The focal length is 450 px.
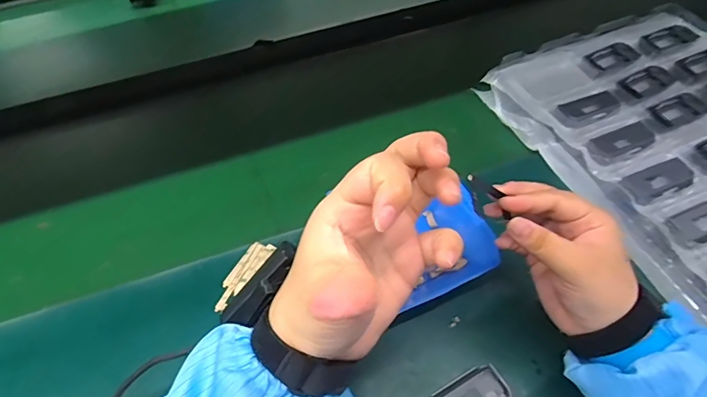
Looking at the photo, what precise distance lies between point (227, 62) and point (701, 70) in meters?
0.645

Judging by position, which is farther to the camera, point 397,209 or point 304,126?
point 304,126

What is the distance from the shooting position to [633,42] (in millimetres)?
638

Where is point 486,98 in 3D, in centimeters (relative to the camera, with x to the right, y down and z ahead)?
(17.9, -13.5, 63.8)

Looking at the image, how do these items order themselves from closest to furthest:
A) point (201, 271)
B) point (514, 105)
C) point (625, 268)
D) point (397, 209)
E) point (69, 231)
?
1. point (397, 209)
2. point (625, 268)
3. point (201, 271)
4. point (69, 231)
5. point (514, 105)

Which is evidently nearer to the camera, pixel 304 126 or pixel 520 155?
pixel 520 155

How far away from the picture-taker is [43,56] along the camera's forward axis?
0.975 metres

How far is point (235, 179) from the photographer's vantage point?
571mm

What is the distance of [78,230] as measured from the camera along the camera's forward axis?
0.526 meters

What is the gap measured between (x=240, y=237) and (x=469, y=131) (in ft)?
1.053

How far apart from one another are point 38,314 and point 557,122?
601 millimetres

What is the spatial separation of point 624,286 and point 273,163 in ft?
1.284

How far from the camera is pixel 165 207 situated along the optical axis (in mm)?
561

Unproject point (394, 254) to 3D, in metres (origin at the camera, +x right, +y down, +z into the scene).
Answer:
(0.023, 0.033, 0.268)

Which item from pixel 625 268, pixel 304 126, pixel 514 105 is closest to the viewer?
pixel 625 268

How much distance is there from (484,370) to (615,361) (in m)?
0.104

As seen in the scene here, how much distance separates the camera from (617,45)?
25.20 inches

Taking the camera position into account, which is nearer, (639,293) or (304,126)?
(639,293)

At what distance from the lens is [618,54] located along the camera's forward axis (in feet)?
2.089

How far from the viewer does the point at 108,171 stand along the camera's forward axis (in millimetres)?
773

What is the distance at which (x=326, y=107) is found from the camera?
714 mm

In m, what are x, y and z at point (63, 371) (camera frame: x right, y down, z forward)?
(-0.270, 0.161, 0.400)

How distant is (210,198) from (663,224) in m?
0.500
